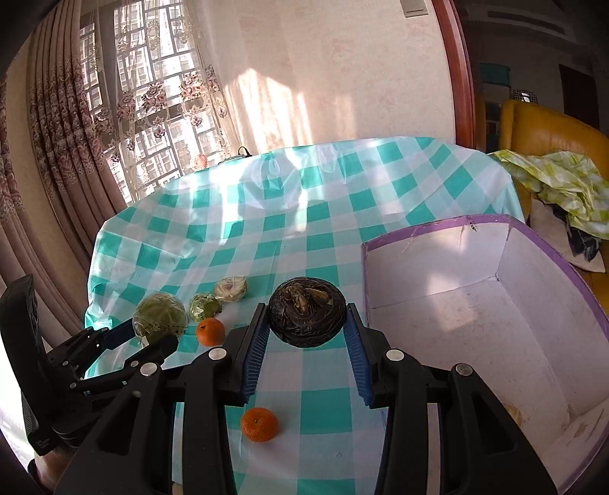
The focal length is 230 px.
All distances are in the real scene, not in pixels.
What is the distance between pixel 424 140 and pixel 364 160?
0.585ft

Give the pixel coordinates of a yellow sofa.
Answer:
(552, 133)

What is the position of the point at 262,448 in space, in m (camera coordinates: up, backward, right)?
(-0.213, -0.186, -0.048)

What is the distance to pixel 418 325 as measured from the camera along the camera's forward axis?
0.28m

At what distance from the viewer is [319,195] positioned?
59.5 cm

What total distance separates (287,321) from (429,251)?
244 millimetres

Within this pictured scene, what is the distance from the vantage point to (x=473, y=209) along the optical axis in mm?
327

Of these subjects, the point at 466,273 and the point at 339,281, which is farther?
the point at 339,281

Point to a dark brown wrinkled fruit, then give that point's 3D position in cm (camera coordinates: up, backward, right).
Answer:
[308, 312], at (-2.8, -10.7, 0.1)

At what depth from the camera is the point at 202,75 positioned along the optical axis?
96.1 centimetres

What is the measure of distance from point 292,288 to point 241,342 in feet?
0.12

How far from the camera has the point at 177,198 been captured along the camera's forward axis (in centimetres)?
63.4

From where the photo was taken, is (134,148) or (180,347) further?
(134,148)

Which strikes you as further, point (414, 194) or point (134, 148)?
point (134, 148)

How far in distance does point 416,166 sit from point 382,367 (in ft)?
1.79

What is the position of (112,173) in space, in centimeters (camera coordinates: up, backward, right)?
(36.4, -75.2, -88.9)

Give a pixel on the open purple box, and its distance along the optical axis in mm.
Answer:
(494, 316), 243 mm

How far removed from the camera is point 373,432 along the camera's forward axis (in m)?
0.18

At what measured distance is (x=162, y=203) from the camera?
0.59 m

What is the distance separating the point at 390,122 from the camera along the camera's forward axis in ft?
2.45
